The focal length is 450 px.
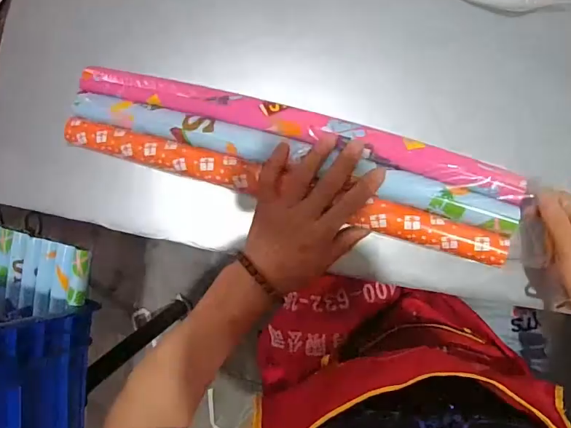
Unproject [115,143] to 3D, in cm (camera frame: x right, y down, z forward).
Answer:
(-17.8, -7.4, 44.1)

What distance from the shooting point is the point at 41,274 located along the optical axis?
562 mm

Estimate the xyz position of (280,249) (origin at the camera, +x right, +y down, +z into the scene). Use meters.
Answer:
(-0.005, 0.030, 0.386)

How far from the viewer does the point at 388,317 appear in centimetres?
50.4

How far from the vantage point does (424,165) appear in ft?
1.227

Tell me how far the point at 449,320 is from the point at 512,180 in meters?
0.218

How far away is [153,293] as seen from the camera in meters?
1.073

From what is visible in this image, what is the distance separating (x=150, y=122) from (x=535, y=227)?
37.9 centimetres

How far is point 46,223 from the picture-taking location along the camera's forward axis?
1127mm

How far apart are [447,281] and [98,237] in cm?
94.6

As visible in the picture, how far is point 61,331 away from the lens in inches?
20.28

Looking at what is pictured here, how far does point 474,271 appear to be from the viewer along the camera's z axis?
414 millimetres

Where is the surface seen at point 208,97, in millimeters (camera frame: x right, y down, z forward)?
(-75, -110, 415)

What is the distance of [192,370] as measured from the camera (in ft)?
1.212

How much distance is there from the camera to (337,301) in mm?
498
